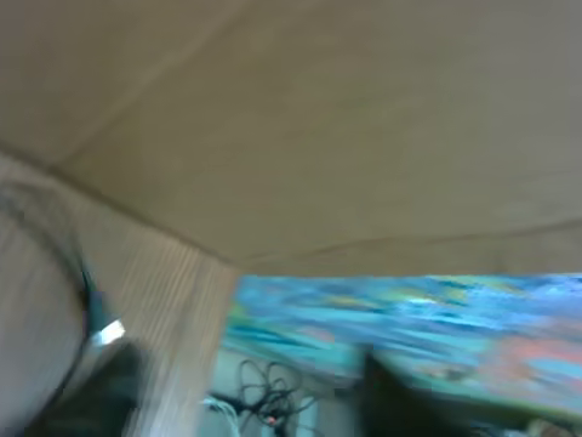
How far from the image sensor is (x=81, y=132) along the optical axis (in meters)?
0.213

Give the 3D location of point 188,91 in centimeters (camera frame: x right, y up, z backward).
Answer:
(-4.4, 5.4, -16.3)

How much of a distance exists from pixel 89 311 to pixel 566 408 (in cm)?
91.2

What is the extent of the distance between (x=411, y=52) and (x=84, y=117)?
16.3 centimetres

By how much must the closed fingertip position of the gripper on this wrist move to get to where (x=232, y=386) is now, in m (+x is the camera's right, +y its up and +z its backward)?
(-0.182, -0.507, -1.161)

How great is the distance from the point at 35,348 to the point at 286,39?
26.0 centimetres

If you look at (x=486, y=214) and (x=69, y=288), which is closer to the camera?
(x=486, y=214)

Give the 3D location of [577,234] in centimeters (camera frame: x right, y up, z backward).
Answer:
(13.3, -0.8, -19.5)

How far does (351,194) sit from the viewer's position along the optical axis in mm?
211

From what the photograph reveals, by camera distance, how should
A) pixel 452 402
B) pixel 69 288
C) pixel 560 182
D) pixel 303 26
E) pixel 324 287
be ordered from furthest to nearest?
1. pixel 452 402
2. pixel 324 287
3. pixel 69 288
4. pixel 560 182
5. pixel 303 26

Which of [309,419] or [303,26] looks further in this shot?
[309,419]

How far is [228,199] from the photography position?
25.1 centimetres

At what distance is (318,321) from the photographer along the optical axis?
604 millimetres

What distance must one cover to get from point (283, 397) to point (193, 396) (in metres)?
1.169

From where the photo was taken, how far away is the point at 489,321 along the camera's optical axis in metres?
0.417

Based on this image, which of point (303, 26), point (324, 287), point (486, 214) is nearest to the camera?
point (303, 26)

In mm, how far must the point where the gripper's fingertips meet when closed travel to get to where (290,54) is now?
100

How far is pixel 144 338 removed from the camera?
31.0 centimetres

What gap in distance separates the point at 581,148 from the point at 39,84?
0.229 m

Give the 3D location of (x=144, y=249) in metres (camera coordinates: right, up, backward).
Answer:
(-0.123, -0.026, -0.322)

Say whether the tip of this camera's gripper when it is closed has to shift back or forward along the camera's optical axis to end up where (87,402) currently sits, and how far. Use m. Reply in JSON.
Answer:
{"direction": "back", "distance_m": 0.032}

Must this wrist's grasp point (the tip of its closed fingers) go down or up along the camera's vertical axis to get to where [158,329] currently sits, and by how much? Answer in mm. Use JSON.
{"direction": "down", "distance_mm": 58}

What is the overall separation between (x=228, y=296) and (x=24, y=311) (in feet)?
0.568

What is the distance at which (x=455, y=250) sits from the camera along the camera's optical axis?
0.238 metres

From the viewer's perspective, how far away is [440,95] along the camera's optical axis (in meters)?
0.139

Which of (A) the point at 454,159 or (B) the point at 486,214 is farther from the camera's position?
(B) the point at 486,214

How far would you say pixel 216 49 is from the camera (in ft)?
0.457
